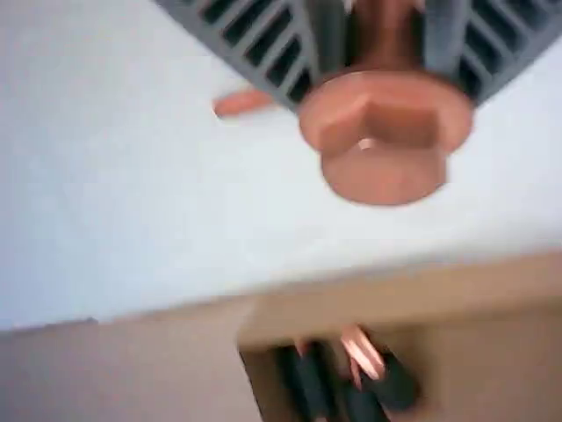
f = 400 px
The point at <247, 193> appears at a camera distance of 35 centimeters.
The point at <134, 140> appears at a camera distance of 35 centimeters.
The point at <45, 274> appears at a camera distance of 30 centimeters.
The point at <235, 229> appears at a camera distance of 34 centimeters.
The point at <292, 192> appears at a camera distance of 36 centimeters.
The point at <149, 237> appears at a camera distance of 33 centimeters.
